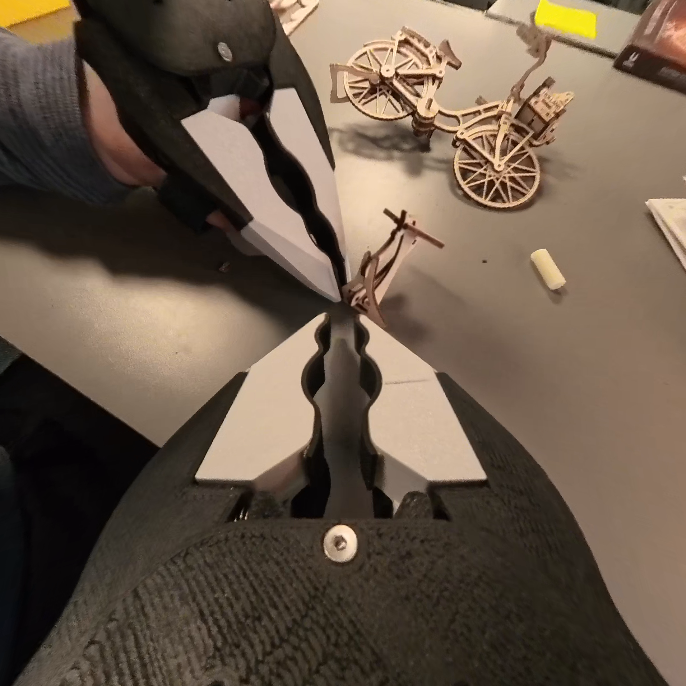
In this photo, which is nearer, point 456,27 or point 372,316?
point 372,316

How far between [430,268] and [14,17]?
46.0 cm

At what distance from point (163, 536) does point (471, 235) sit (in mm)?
224

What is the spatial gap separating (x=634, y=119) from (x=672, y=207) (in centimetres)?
14.1

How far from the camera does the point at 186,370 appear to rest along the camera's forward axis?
0.486 ft

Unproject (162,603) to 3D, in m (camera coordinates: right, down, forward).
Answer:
(-0.027, 0.039, 0.044)

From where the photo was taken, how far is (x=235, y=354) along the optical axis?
0.154m

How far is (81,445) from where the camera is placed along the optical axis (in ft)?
0.664

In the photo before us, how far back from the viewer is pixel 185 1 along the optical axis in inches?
4.14

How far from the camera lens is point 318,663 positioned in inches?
1.51

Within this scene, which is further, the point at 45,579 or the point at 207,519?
the point at 45,579

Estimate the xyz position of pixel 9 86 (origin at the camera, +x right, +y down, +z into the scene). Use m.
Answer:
(-0.149, -0.115, 0.129)

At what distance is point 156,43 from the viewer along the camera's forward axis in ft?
0.326

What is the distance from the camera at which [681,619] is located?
11.8 centimetres

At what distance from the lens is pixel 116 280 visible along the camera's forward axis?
0.550ft

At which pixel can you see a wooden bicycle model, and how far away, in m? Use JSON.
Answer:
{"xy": [427, 108], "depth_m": 0.213}

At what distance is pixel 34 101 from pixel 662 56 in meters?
0.547

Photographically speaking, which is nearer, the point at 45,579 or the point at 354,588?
the point at 354,588

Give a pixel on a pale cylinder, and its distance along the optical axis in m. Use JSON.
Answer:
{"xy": [547, 273], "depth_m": 0.184}
